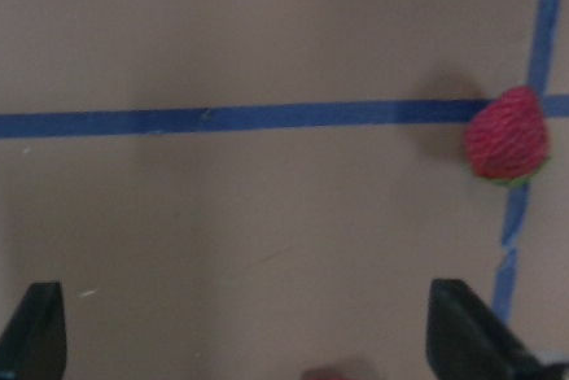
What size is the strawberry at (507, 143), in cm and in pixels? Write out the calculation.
Real size ≈ 3.4 cm
Opposite edges: (497, 100), (518, 184)
Size in pixels = √((518 − 497)² + (184 − 100)²) = 87 px
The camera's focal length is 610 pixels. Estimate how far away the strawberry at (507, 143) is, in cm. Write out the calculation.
Depth = focal length × real size ÷ size in pixels = 610 × 3.4 ÷ 87 = 23.8 cm
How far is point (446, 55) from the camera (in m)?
0.245
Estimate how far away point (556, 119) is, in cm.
25.6
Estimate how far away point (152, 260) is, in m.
0.257
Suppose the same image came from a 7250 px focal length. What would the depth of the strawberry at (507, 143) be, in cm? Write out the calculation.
Depth = focal length × real size ÷ size in pixels = 7250 × 3.4 ÷ 87 = 283.3 cm
